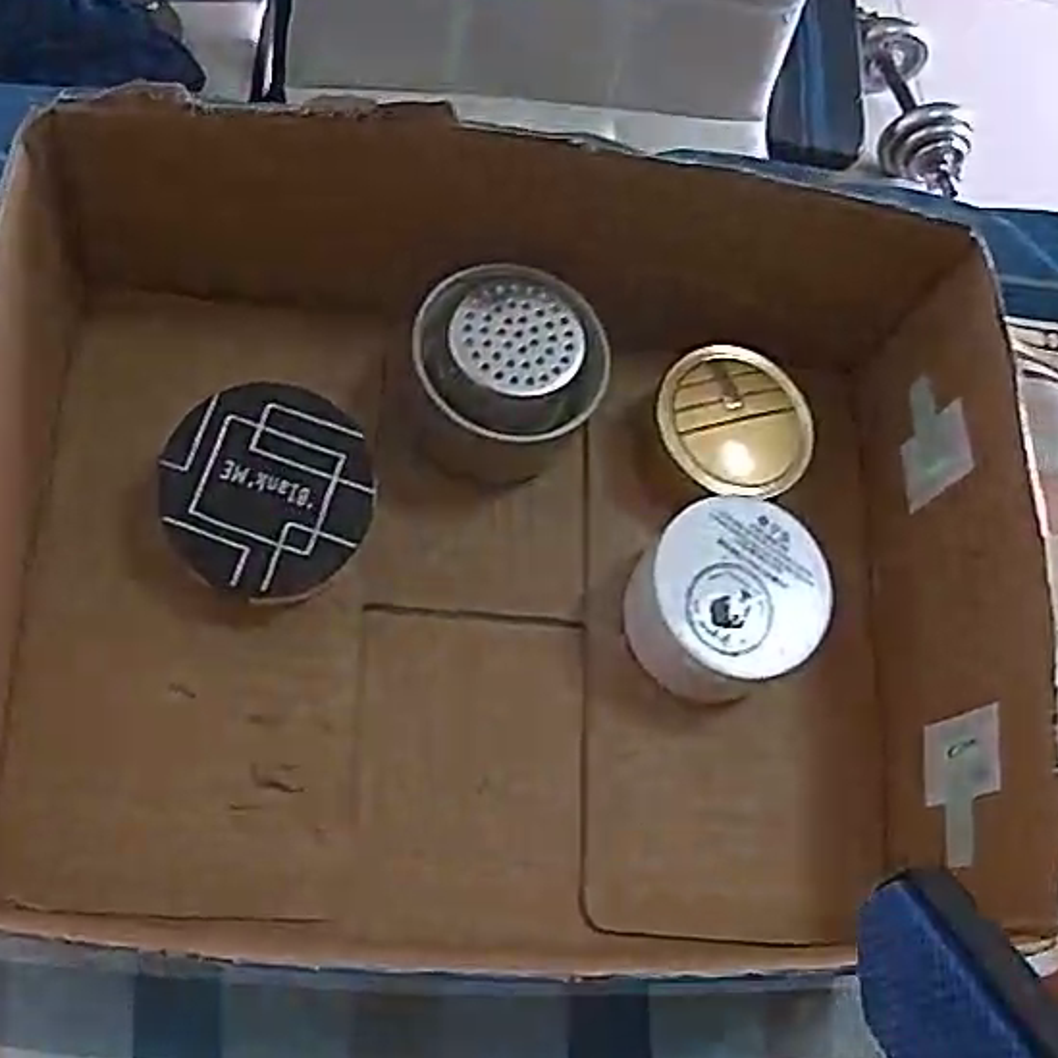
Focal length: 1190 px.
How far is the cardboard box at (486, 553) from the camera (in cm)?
39.2
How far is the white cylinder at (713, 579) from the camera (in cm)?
40.3
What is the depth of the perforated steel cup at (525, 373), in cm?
41.5
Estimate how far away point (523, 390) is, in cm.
38.9
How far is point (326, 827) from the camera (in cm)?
38.4
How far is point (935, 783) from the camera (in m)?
0.373
